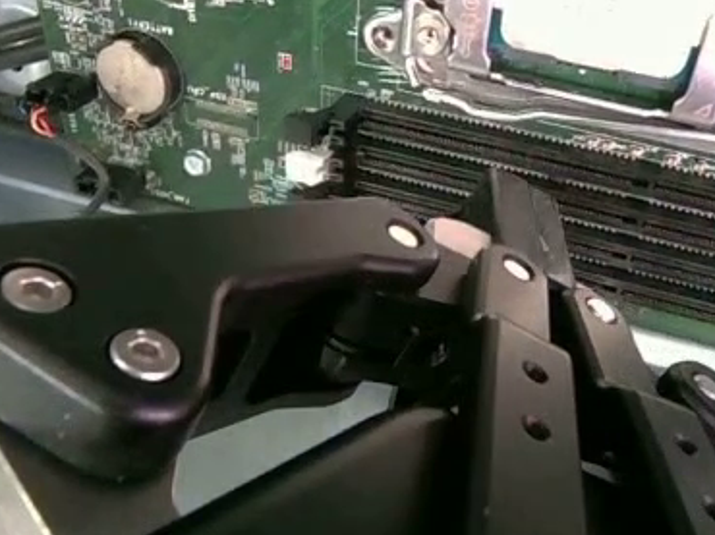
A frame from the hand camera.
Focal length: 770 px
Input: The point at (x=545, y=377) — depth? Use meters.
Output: around 0.094 m
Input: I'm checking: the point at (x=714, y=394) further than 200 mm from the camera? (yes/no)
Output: no
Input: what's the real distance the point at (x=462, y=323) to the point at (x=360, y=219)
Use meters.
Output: around 0.022 m
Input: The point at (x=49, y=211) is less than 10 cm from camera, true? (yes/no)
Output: no
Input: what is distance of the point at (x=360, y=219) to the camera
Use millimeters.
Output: around 115 mm
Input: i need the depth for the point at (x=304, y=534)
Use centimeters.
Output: around 7.0 cm
